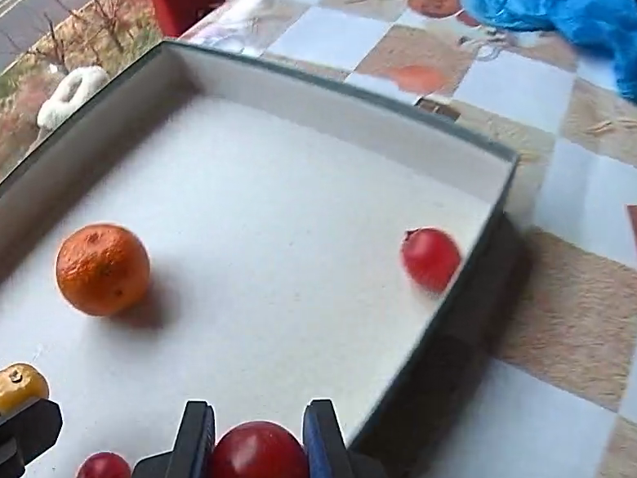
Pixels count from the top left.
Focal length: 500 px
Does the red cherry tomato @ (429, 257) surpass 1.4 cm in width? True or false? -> true
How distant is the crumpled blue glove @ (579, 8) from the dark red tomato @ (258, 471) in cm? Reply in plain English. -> Roughly 32.5 cm.
